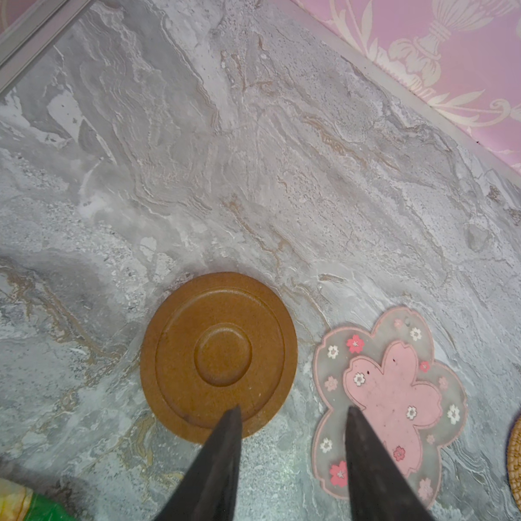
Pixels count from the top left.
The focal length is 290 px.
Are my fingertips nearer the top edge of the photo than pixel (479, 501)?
yes
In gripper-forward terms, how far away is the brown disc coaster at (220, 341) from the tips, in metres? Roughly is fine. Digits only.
0.10
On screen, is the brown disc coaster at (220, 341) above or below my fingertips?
above
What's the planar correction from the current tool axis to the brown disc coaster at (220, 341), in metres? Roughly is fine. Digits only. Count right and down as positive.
-0.05, 0.06
